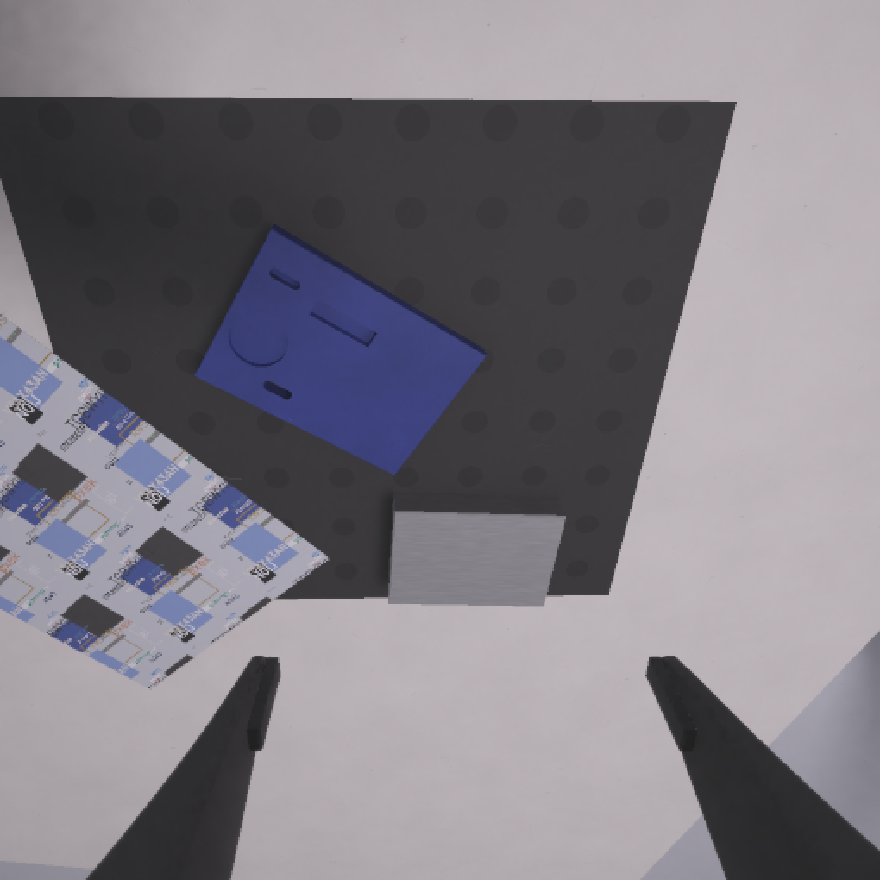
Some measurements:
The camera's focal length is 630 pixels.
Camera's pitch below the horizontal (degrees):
56 degrees
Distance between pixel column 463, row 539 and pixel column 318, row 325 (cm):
17 centimetres
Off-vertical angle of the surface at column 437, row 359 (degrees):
90 degrees
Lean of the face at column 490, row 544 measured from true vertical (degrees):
90 degrees
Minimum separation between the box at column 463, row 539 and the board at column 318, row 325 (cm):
2 centimetres
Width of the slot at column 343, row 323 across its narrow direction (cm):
1 centimetre
